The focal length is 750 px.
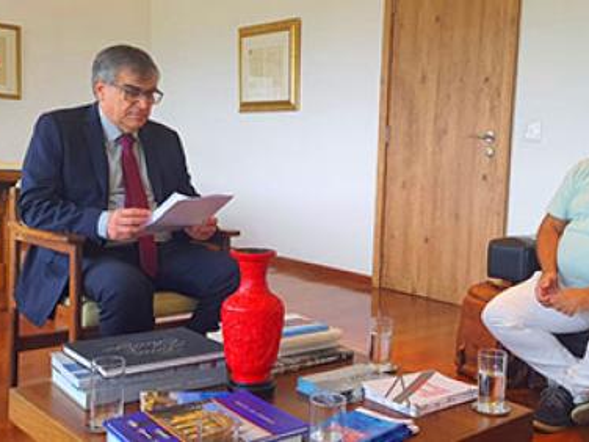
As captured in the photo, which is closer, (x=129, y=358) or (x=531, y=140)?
(x=129, y=358)

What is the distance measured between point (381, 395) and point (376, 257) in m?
3.06

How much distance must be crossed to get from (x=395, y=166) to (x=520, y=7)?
3.88 ft

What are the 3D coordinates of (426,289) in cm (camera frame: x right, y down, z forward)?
(76, 39, 425)

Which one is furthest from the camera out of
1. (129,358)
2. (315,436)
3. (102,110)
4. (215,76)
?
(215,76)

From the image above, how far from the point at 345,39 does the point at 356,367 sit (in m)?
3.29

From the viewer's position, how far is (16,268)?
248 cm

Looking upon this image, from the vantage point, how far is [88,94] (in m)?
6.35

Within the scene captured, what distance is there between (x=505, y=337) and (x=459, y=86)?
1.93m

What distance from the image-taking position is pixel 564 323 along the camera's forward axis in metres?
2.26

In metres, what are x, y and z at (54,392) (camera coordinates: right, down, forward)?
(-0.47, 0.33, 1.52)

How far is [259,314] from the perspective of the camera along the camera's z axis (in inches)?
55.7

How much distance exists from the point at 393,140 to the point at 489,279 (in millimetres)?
1720

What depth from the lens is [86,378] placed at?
144cm

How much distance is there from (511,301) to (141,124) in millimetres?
1285

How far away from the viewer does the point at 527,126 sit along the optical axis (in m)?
3.65

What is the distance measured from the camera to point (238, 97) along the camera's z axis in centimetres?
564

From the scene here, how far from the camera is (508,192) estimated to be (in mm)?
3767

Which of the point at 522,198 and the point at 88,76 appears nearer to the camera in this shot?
the point at 522,198

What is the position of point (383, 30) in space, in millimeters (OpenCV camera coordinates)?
(517, -1113, 4365)

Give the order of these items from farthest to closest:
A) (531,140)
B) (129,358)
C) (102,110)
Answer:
(531,140)
(102,110)
(129,358)

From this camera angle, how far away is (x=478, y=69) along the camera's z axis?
12.6 ft

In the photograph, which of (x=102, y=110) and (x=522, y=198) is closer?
(x=102, y=110)
